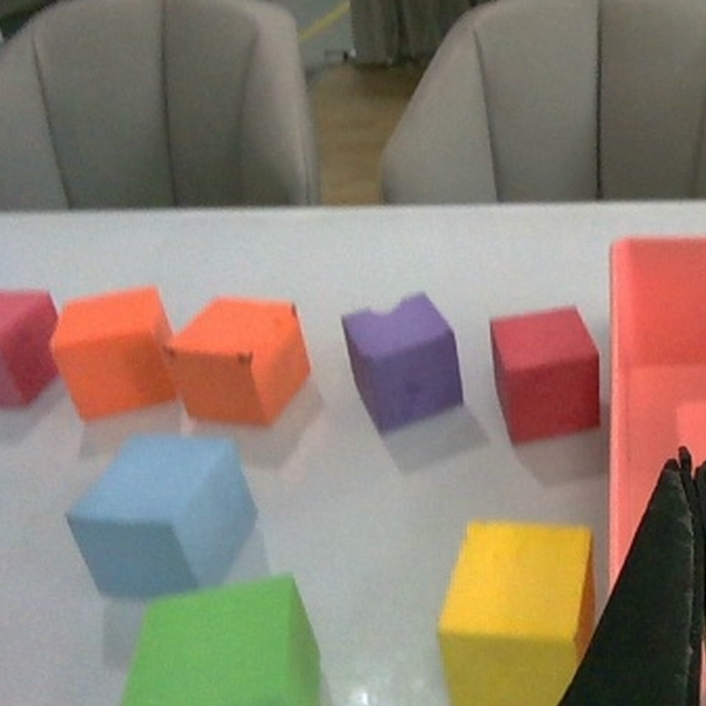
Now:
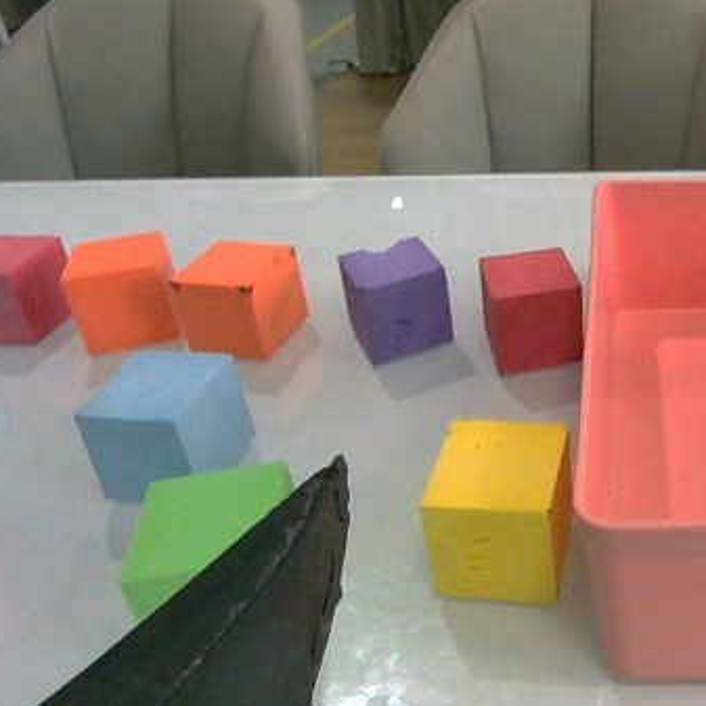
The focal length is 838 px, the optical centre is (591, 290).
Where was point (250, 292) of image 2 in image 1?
[250, 360]
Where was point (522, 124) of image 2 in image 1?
[527, 145]
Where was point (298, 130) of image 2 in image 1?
[296, 156]
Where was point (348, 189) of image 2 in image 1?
[349, 222]
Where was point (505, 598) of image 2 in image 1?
out of view
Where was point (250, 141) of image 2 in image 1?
[246, 164]
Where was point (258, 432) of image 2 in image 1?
[261, 514]
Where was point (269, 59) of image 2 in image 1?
[264, 80]
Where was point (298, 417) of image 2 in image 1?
[303, 495]
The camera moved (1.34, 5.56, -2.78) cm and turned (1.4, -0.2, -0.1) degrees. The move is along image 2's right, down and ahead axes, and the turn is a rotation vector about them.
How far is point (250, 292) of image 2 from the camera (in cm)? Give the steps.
Match in image 1: (250, 360)
Lens distortion: small
With the camera's turn undone = (250, 360) rotated by (-1.4, 0.2, 0.1) degrees = (252, 380)
Disparity in y = 380 − 292 = 88 px
Pixels from centre = 380 − 290 = 90 px
Depth = (focal length × move down − pixels from centre × move ahead) ÷ disparity = (838 × 5.56 − 90 × (-2.78)) ÷ 88 = (4659.28 − (-250.2)) ÷ 88 = 4909.48 ÷ 88 = 55.8 cm
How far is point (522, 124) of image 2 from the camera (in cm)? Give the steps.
Match in image 1: (527, 145)
Lens distortion: small
With the camera's turn undone = (527, 145) rotated by (-1.4, 0.2, 0.1) degrees = (530, 166)
Disparity in y = 166 − 124 = 42 px
Pixels from centre = 166 − 290 = -124 px
Depth = (focal length × move down − pixels from centre × move ahead) ÷ disparity = (838 × 5.56 − (-124) × (-2.78)) ÷ 42 = (4659.28 − 344.72) ÷ 42 = 4314.56 ÷ 42 = 102.7 cm
